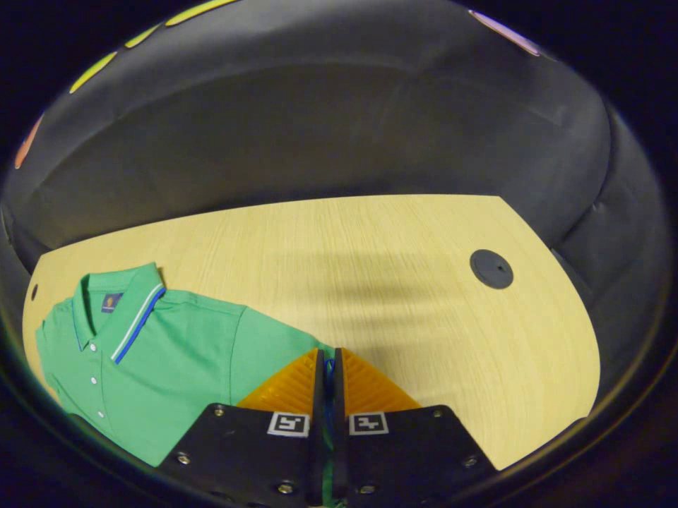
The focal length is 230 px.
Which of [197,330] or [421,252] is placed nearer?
[197,330]

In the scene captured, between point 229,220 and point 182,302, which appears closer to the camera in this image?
point 182,302

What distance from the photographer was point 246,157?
0.670 ft

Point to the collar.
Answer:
(122, 306)

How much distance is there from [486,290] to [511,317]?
0.132 feet

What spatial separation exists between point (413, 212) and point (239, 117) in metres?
0.215

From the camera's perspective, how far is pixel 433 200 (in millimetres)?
258

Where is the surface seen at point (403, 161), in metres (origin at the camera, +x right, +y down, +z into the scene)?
(0.076, -0.122, 0.237)

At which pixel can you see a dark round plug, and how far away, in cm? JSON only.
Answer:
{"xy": [491, 269], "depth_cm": 18.8}

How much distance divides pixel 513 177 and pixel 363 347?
1.160 ft

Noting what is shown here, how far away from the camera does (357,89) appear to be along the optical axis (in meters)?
0.158

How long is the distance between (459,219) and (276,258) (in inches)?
8.18

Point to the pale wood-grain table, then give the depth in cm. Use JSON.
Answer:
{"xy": [405, 282], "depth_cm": 17.9}

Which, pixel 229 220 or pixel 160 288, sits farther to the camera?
pixel 229 220

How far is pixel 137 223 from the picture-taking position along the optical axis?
23.0cm

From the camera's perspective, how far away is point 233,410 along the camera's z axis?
60 mm

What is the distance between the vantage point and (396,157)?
23.2cm

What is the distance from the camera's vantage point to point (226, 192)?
236 millimetres

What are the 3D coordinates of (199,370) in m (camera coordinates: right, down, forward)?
(-0.101, 0.097, 0.121)

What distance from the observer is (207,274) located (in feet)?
0.587
